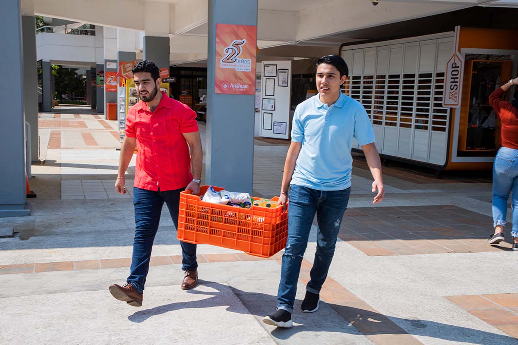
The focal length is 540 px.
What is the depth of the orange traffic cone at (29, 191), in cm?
787.1
